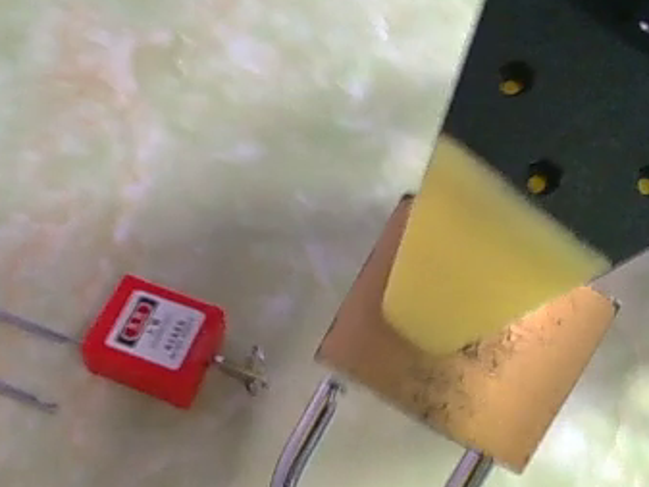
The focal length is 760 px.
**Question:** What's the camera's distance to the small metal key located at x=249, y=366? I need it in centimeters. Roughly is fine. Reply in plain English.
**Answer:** Approximately 30 cm.

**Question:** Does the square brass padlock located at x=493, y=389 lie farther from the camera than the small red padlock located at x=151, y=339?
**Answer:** No.

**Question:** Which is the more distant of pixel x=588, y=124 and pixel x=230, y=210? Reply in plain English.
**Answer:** I'd go with pixel x=230, y=210.

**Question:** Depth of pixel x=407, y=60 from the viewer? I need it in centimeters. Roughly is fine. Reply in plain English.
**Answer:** That's 43 cm.

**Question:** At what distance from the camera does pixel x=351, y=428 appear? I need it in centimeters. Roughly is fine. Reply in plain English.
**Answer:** Looks like 30 cm.

